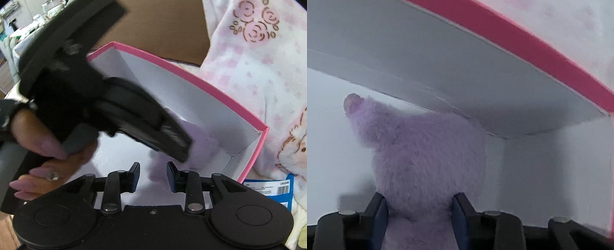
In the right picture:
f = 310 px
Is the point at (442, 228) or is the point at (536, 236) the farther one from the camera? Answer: the point at (442, 228)
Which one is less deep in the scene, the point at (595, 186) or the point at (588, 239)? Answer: the point at (588, 239)
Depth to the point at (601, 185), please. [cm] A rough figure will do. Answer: approx. 16 centimetres
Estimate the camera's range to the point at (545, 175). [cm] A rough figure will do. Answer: approx. 20 centimetres
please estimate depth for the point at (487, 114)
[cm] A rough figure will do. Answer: approx. 20 centimetres
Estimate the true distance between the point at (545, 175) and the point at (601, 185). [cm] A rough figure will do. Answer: approx. 4 centimetres
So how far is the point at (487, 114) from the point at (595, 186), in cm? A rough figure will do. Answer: approx. 8 centimetres
